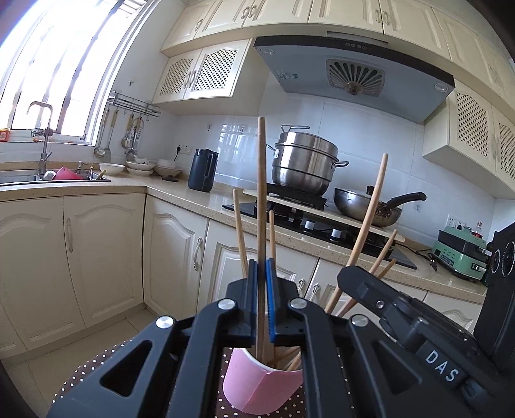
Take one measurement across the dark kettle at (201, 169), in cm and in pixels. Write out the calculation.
Actual span ≈ 13.9 cm
Edges: (190, 167), (215, 172)
Span in pixels = sqrt((215 - 190)^2 + (172 - 167)^2) = 25 px
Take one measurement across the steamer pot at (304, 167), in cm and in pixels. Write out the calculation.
Actual span ≈ 28.7 cm
Edges: (275, 142), (330, 182)
Span in pixels = sqrt((330 - 275)^2 + (182 - 142)^2) = 68 px
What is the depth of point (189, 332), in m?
0.065
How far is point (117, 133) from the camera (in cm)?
101.9
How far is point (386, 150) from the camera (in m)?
0.918
